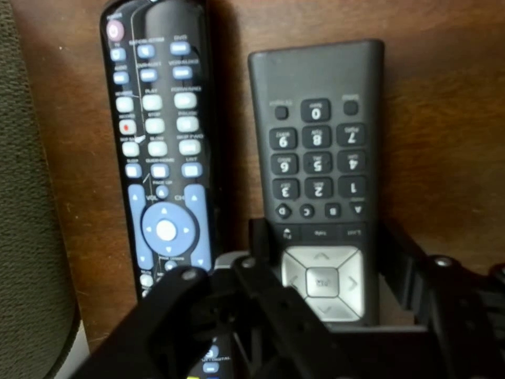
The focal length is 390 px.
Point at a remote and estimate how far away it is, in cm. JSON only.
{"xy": [316, 82], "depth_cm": 14.5}
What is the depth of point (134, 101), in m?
0.171
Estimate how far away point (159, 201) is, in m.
0.180
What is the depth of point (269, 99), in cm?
15.0
